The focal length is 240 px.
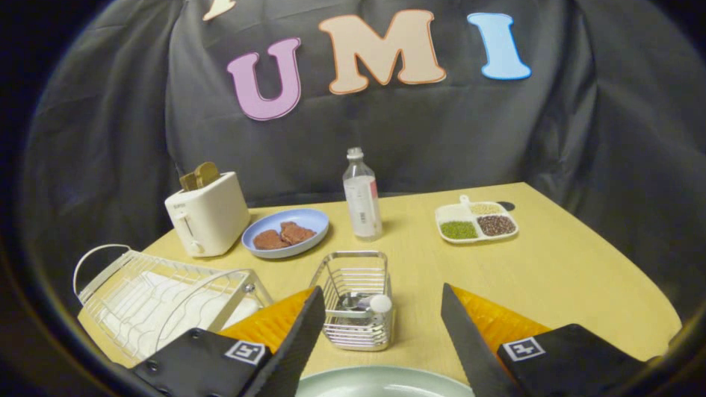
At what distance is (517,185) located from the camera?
56.0 cm

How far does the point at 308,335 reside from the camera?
0.106 metres

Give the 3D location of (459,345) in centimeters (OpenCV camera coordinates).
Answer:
(5.1, 8.7, 9.4)

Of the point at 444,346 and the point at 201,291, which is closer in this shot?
the point at 444,346

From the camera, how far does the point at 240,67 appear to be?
683mm

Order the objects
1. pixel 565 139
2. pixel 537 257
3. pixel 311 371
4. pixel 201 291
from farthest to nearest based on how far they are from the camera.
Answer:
pixel 565 139
pixel 201 291
pixel 537 257
pixel 311 371

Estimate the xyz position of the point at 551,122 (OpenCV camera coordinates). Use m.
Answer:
(0.630, -0.286, 0.559)

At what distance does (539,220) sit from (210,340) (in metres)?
0.544

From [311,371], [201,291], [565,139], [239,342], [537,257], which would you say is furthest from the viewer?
[565,139]

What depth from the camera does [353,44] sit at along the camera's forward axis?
606 mm

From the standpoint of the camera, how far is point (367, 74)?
63.9 cm

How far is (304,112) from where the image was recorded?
71.5cm

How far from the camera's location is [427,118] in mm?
656

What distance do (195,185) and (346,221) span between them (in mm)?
389

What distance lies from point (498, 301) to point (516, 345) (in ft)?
0.866

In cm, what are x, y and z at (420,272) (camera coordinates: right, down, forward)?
(10.4, 13.6, 36.4)

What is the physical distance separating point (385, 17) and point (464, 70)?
0.319 m

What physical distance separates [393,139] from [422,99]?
0.163m

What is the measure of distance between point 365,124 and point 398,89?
0.513ft

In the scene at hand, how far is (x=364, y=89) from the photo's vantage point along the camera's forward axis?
0.657m

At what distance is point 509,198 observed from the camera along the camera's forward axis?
0.508m

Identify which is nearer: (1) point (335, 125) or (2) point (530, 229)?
(2) point (530, 229)

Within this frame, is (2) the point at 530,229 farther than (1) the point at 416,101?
No
